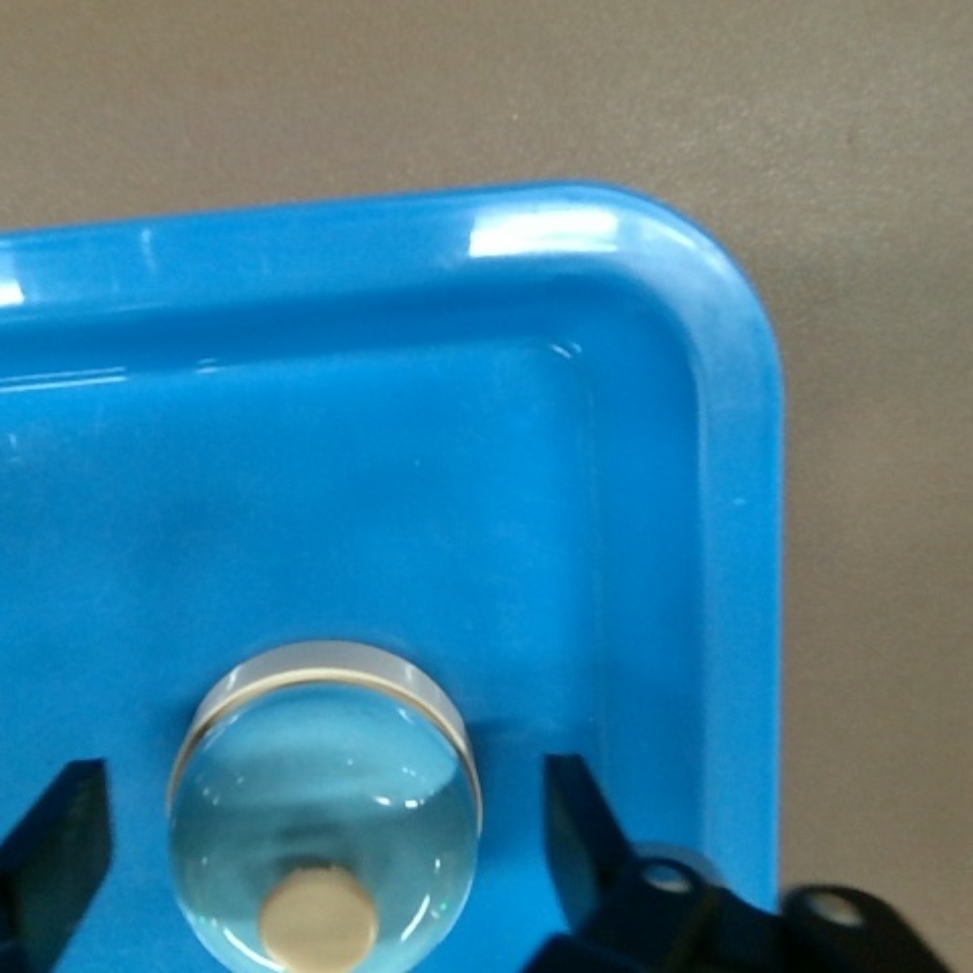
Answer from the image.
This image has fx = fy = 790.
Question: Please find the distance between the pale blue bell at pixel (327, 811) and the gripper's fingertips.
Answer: 0.032 m.

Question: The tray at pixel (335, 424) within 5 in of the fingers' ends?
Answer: Yep.

